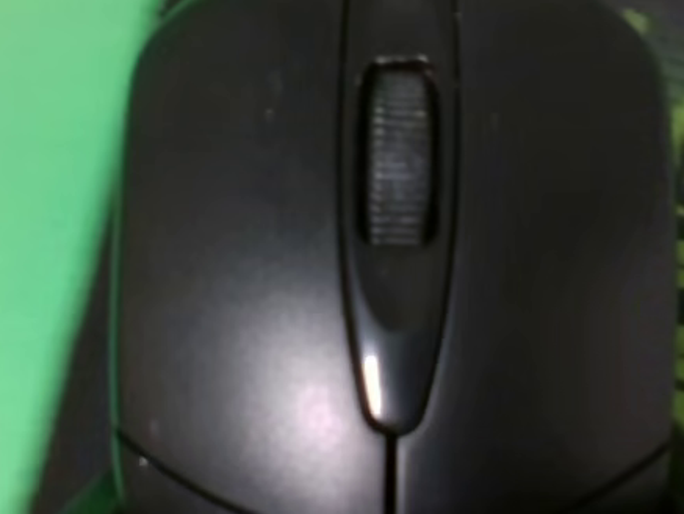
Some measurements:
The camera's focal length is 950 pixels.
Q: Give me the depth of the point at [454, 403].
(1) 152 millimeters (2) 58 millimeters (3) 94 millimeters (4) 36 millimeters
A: 3
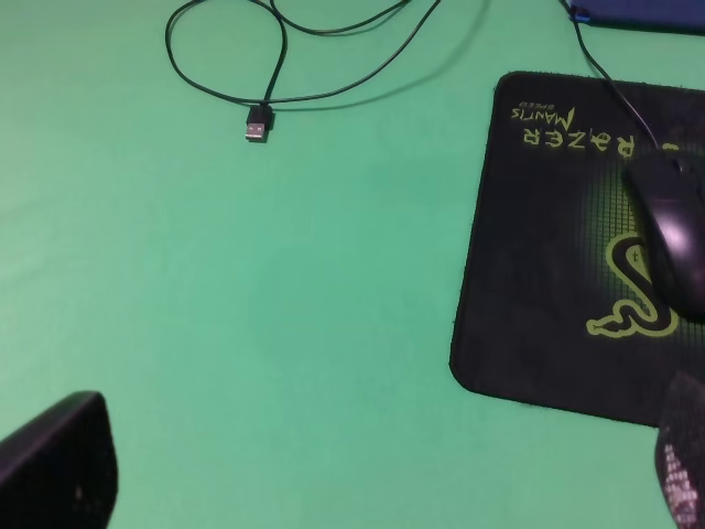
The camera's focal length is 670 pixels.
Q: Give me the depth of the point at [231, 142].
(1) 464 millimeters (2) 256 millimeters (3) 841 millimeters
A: 1
